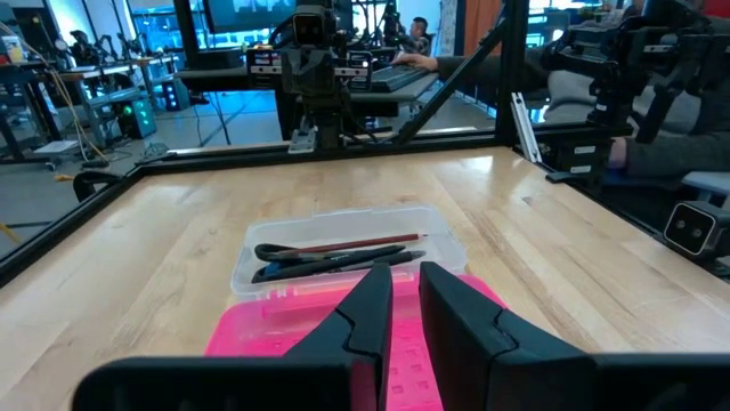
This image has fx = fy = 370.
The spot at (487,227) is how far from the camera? 0.47 metres from the camera.
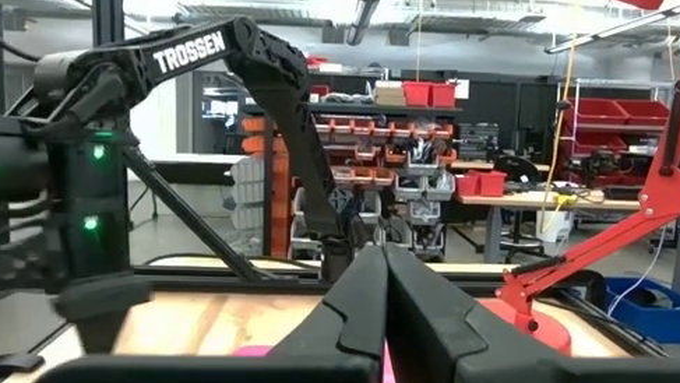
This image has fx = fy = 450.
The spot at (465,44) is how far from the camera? 5.39 metres from the camera.
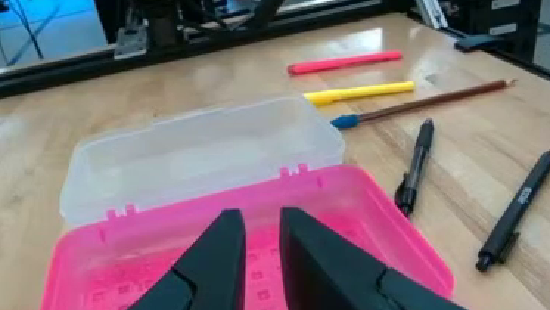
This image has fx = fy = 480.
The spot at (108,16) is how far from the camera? 1.10 metres from the camera.
